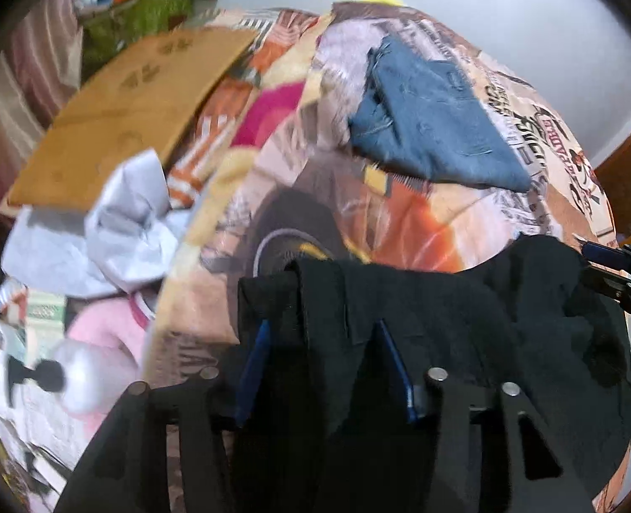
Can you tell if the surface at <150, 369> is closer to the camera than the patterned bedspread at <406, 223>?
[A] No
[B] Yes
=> B
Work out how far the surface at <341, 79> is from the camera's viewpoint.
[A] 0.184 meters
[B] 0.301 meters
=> B
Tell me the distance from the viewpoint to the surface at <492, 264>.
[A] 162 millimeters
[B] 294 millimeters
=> A
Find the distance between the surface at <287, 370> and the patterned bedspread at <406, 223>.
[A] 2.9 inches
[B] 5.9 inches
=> B
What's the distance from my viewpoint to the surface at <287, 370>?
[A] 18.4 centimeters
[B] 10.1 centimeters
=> B
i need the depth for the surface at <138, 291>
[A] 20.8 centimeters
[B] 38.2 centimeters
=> A
